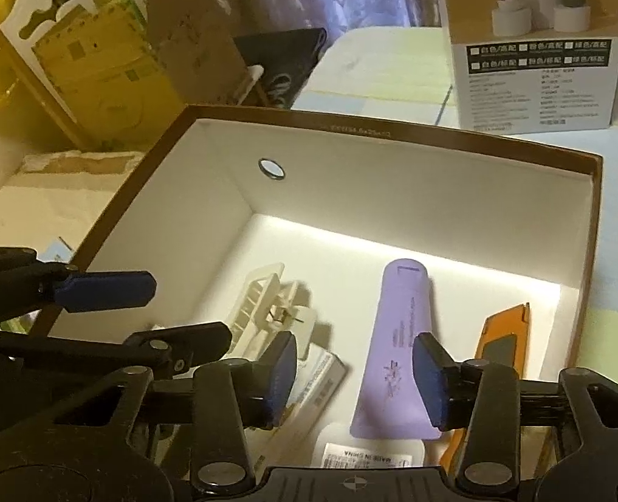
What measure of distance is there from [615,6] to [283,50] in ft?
4.364

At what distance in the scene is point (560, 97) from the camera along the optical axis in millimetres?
299

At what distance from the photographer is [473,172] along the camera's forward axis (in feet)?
0.701

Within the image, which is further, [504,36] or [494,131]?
[494,131]

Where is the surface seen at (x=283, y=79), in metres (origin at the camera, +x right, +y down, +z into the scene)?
(-0.085, -0.520, 1.316)

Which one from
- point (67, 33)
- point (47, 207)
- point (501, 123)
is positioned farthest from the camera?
point (47, 207)

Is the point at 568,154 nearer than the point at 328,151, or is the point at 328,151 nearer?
the point at 568,154

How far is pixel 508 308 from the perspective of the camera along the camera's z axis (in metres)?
0.264

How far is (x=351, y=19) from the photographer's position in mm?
1398

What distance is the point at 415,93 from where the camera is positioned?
0.404 meters

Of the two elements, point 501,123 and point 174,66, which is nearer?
point 501,123

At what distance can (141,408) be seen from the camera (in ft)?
0.254

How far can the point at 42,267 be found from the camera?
0.184 m

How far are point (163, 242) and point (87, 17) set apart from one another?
0.804 m

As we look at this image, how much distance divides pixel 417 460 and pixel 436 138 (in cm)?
15.9

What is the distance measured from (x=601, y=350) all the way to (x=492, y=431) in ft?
0.719

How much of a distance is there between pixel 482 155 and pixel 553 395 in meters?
0.147

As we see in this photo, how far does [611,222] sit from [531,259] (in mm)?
86

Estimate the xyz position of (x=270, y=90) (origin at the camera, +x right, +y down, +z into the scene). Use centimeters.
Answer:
(-12.4, -48.1, 131.0)

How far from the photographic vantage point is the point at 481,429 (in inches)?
2.69

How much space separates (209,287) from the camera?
1.131 feet

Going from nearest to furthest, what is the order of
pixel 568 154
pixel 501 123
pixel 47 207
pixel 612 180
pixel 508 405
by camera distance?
pixel 508 405 < pixel 568 154 < pixel 612 180 < pixel 501 123 < pixel 47 207

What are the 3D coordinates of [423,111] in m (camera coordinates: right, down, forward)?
(0.102, -0.126, 0.388)
